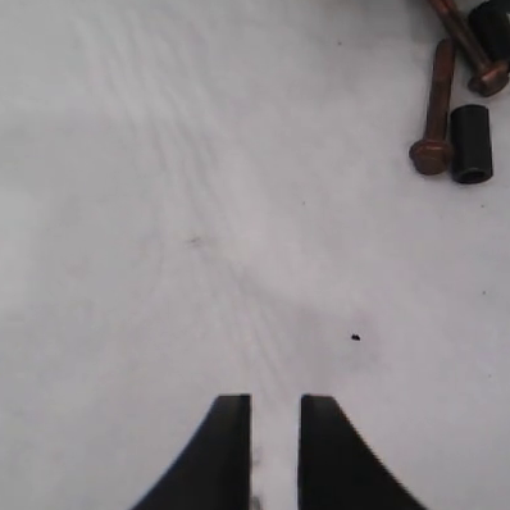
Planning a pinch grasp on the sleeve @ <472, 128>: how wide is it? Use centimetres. approximately 1.8 centimetres
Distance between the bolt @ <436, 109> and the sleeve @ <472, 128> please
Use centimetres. approximately 2.1 centimetres
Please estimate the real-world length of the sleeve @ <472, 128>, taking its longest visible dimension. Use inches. approximately 1.5 inches
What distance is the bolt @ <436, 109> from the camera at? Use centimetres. approximately 31.6 centimetres
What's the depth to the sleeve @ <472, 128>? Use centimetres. approximately 30.7 centimetres
